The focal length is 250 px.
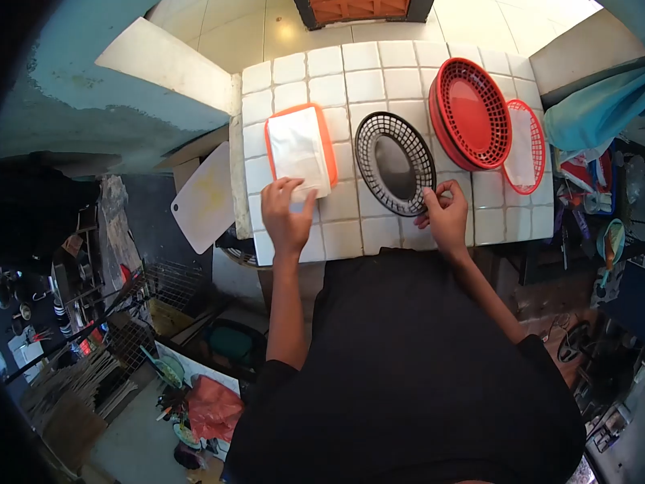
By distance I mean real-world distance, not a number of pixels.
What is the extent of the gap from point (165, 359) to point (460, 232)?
52.29 inches

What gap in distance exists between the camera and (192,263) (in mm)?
1717

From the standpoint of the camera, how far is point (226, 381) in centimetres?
93.0

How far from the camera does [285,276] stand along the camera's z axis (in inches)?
17.12

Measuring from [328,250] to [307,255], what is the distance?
50mm

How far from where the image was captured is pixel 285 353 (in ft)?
1.338

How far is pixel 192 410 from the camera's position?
797mm

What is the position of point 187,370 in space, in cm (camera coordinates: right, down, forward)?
(-66.9, 60.2, 94.5)

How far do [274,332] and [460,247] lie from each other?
35.4cm

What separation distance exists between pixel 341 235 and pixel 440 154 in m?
0.274

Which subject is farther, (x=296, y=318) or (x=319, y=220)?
(x=319, y=220)

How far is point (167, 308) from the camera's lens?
58.72 inches

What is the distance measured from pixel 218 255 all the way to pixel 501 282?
5.736 ft

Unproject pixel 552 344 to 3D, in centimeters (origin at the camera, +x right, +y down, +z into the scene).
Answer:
(193.6, 90.5, 129.8)

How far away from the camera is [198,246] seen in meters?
0.799

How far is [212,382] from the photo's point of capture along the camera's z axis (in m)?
0.920

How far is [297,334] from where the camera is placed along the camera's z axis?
432 millimetres

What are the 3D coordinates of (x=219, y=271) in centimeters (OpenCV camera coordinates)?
(-75.1, 20.8, 167.6)

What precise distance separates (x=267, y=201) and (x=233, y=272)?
1366mm
